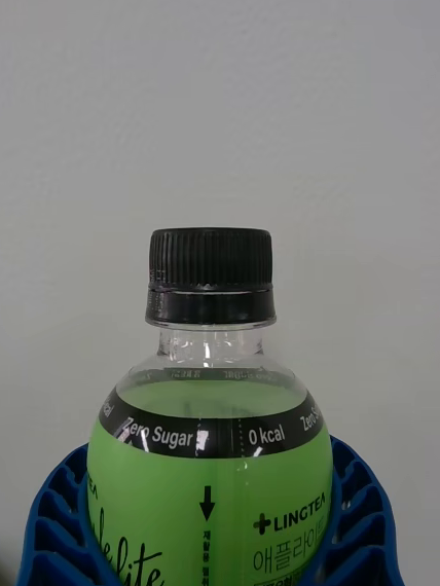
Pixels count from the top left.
> Not the pixel distance, the real one: how far is point (81, 323) from point (262, 3)? A rough figure will do.
7 inches.
> Where along the depth axis is point (262, 3), counting from the camera? A rough figure will do.
7 inches.
> Which is farther away in this picture, point (12, 553) or point (7, 303)?
Point (12, 553).
> closer to camera: point (81, 323) or point (262, 15)?
Point (262, 15).
> distance from camera to point (101, 313)? A rough figure will do.
8 inches.
> Point (34, 263) is how far from the camera? A rough figure will do.
8 inches.
> Point (7, 303) is how far from point (34, 263)? A rough figure will do.
1 inch.
